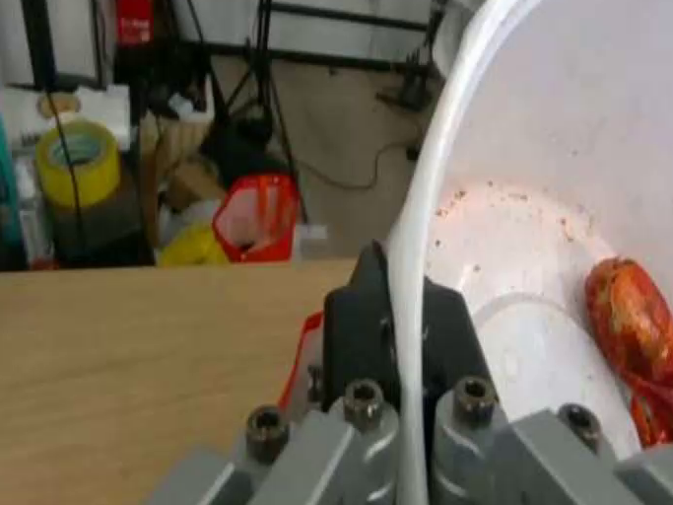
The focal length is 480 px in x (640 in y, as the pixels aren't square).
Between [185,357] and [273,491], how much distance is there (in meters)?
0.48

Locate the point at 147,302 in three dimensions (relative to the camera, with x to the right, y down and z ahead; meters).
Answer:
(-0.220, 0.044, 0.558)

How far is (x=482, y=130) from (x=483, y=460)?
0.12 metres

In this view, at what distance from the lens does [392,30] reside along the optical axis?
2928 mm

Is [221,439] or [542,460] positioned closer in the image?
[542,460]

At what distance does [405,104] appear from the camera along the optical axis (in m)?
2.83

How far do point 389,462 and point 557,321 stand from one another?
133 mm

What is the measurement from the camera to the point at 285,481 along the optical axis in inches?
3.06

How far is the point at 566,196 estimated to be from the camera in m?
0.21

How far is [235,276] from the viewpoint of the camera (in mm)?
617

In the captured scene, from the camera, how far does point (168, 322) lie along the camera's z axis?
1.798ft

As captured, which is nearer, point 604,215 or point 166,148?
point 604,215

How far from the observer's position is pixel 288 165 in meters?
1.93

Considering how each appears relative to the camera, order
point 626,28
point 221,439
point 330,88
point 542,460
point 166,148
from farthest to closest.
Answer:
point 330,88
point 166,148
point 221,439
point 626,28
point 542,460

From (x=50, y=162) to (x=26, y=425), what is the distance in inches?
18.82

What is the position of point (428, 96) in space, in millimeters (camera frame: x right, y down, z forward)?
(544, -695, 2884)

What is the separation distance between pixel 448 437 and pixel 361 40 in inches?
117.80

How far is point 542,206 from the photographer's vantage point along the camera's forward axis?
0.695ft

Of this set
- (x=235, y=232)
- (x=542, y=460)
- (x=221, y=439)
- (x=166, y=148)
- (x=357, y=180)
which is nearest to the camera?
(x=542, y=460)

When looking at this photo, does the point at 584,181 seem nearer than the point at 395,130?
Yes

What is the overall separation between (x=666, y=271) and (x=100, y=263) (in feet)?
2.76

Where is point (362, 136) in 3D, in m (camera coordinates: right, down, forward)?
(0.133, -0.452, 2.535)

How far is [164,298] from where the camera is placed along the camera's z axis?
0.57 meters
